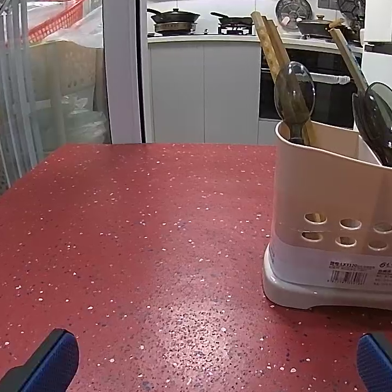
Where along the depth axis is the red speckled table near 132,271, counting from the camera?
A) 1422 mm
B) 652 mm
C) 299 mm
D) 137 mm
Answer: C
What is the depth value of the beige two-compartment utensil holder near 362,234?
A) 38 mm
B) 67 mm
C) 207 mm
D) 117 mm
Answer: C
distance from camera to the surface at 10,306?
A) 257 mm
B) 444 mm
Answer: A
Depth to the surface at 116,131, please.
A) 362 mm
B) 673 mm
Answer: B
